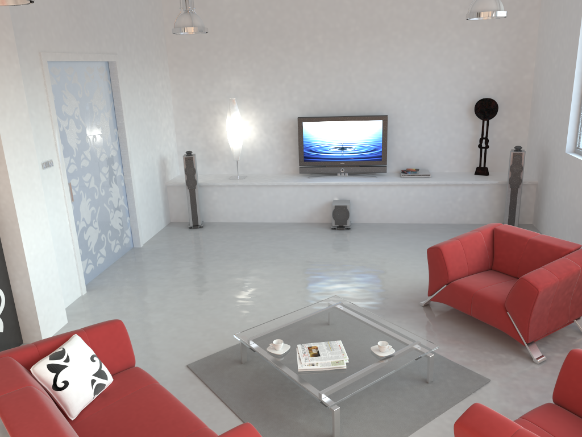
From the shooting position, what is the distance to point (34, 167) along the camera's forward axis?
4.46 meters

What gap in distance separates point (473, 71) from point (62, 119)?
5591mm

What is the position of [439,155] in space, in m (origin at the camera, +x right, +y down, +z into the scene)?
(2.29, -0.98, 7.81)

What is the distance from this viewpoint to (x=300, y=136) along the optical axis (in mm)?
7779

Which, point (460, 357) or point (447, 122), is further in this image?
point (447, 122)

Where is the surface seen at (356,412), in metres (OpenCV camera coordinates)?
(0.46, 1.35, 3.52)

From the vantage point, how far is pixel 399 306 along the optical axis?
502cm

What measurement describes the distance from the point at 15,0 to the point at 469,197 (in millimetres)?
6242

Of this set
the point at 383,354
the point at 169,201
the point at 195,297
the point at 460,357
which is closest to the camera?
the point at 383,354

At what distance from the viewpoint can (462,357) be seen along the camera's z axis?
13.6 ft

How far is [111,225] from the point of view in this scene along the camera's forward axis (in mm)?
6411

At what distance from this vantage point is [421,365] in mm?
4037

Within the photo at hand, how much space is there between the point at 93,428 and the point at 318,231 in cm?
480

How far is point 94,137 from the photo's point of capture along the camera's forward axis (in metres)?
5.99

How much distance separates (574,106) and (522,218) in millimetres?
1892

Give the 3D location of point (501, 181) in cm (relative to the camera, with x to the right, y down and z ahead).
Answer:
(299, -53, 717)

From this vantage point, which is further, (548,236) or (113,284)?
(113,284)

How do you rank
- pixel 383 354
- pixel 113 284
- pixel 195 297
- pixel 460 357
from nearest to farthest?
1. pixel 383 354
2. pixel 460 357
3. pixel 195 297
4. pixel 113 284

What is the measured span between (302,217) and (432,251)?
3274 millimetres

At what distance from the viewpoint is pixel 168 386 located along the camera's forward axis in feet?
12.8

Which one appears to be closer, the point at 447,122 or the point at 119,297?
the point at 119,297

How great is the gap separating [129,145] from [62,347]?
399 cm

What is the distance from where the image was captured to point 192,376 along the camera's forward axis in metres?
4.01
